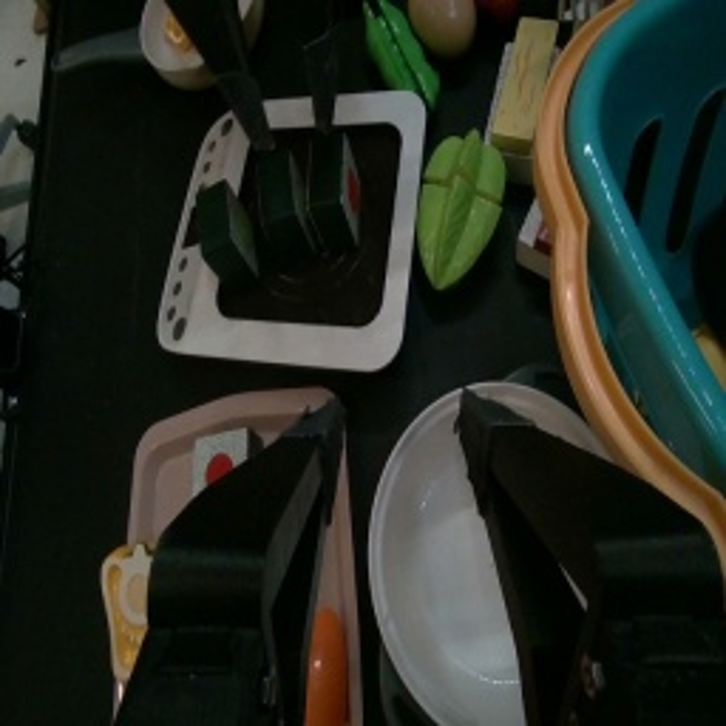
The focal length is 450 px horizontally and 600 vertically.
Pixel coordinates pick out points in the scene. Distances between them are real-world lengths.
What's the straight distance from pixel (146, 211) over to pixel (353, 543)? Tell me briefly. Estimated: 11.8 inches.
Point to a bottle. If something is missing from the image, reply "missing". missing
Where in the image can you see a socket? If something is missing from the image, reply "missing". missing
I'd like the distance from the camera to pixel (222, 239). Tell me briefly. 12.0 inches, roughly.
